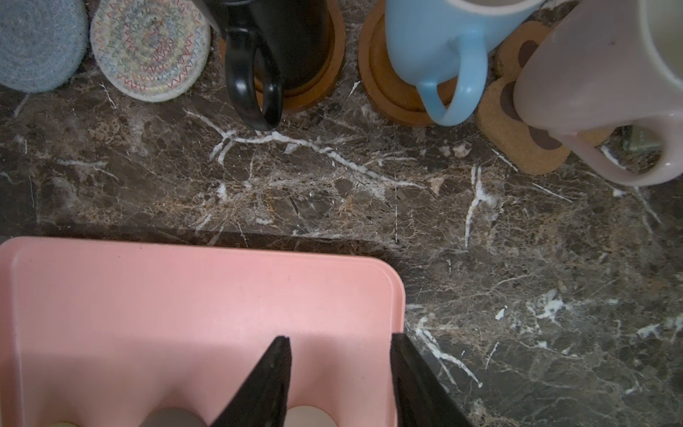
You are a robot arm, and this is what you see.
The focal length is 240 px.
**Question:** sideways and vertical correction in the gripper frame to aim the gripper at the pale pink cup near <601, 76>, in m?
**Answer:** The sideways and vertical offset from the gripper's axis to the pale pink cup near <601, 76> is 0.139 m to the right and 0.091 m up.

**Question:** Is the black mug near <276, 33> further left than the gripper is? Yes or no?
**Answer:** Yes.

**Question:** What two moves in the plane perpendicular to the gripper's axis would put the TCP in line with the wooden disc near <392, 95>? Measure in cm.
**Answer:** The in-plane displacement from the gripper axis to the wooden disc near <392, 95> amounts to 4.7 cm to the right and 7.8 cm up.

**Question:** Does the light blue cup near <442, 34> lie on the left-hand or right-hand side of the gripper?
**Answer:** Going by the photo, right.

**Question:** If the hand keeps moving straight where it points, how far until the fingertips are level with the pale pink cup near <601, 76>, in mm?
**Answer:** The pale pink cup near <601, 76> is 79 mm ahead.

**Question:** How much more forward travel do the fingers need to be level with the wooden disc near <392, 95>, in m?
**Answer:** Around 0.164 m forward.

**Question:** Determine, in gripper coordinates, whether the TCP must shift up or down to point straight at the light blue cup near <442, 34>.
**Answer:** In gripper coordinates, pointing straight at the light blue cup near <442, 34> requires the gripper to move up.

